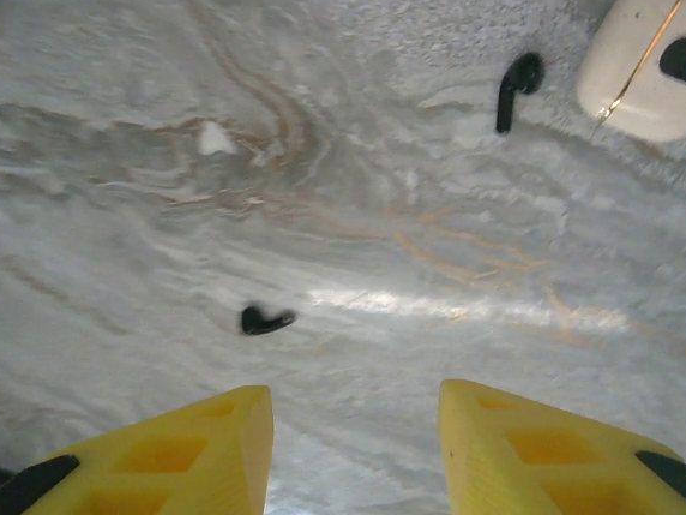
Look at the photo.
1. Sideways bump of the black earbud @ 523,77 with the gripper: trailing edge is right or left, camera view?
Left
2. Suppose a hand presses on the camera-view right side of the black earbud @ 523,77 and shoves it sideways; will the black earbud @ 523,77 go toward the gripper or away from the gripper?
Toward the gripper
